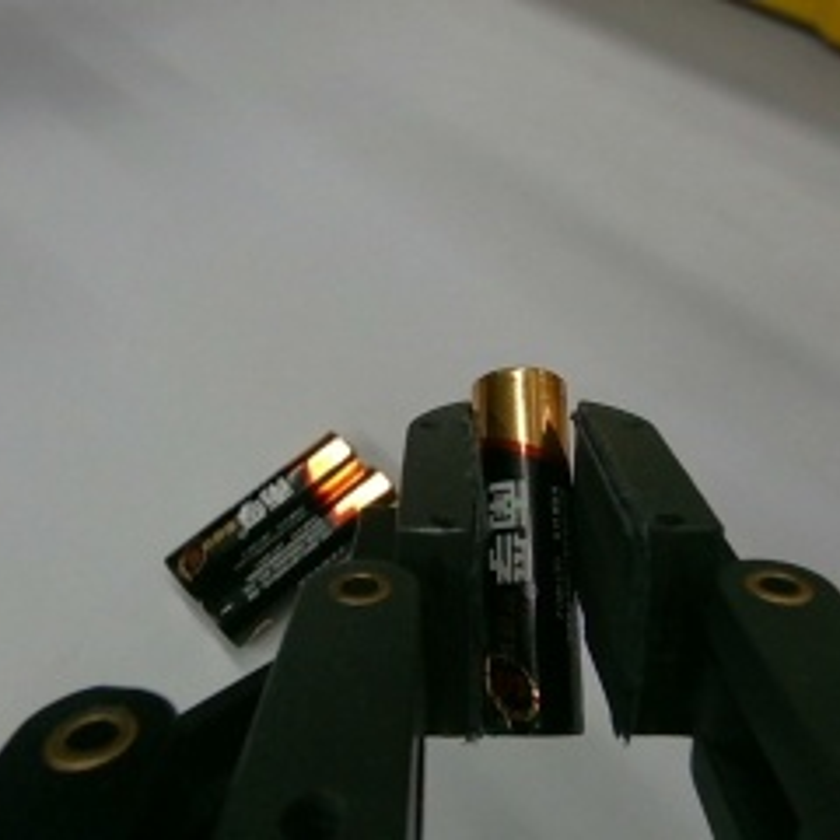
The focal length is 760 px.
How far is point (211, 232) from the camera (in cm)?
24.3
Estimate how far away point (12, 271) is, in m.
0.24
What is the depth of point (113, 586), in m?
0.18
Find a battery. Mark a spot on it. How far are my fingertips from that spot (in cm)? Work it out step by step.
Where the fingertips would meet: at (520, 463), depth ≈ 11.2 cm
Battery: at (530, 635), depth ≈ 8.7 cm
Ahead = object depth − fingertip depth = 8.7 − 11.2 = -2.5 cm
Right of the fingertips ≈ -0.1 cm
Down from the fingertips ≈ 1.8 cm
Straight-line distance = √(ahead² + right² + down²) = √((-2.5)² + (-0.1)² + 1.8²) = 3.1 cm
